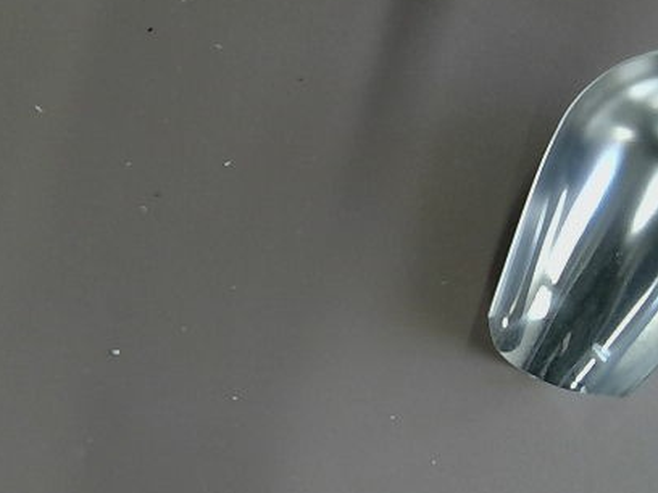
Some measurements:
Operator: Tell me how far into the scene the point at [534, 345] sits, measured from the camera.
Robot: 0.308 metres from the camera.
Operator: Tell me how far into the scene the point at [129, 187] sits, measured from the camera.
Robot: 0.329 metres from the camera.
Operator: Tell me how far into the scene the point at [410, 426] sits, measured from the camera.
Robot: 0.321 metres from the camera.
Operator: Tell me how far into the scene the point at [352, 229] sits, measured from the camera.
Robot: 0.326 metres from the camera.
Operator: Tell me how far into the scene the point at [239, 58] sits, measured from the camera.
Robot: 0.331 metres from the camera.
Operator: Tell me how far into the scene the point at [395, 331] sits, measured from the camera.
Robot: 0.323 metres from the camera.
